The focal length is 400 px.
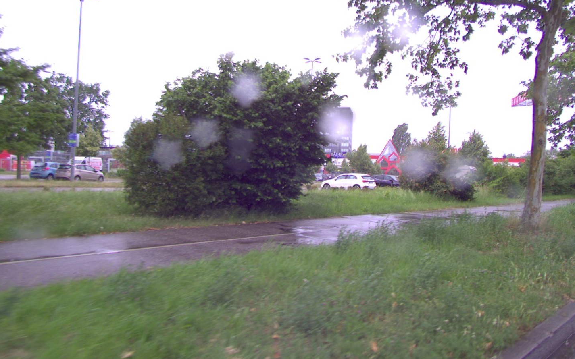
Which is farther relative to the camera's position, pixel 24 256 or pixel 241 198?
pixel 241 198

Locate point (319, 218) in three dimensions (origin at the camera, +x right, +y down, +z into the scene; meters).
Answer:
(1.01, 1.18, 12.60)

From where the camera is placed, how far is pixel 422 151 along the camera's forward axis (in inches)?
881

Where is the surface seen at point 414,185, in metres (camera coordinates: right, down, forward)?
(7.01, 0.30, 22.42)

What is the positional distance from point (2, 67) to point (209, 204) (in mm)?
6498

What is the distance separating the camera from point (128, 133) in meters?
11.4

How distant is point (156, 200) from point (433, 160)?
54.0 feet

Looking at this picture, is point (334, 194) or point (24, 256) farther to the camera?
point (334, 194)

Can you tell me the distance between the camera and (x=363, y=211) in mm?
15253

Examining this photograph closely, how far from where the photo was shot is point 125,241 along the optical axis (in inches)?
302

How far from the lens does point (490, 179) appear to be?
28345mm

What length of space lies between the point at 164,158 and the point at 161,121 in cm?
107

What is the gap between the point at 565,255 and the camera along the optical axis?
6.59 m

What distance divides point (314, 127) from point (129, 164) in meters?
5.50

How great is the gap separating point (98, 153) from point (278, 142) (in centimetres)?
4095

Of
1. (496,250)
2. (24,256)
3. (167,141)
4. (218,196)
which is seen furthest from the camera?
(218,196)

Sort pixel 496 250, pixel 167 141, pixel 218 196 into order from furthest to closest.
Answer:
pixel 218 196, pixel 167 141, pixel 496 250

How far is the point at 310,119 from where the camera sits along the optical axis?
12133mm

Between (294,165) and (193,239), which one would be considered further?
(294,165)

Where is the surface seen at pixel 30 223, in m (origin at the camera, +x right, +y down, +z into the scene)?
(-5.41, 0.90, 8.29)

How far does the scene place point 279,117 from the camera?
40.3 feet

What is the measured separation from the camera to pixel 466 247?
22.4ft

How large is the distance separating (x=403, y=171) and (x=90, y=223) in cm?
1834
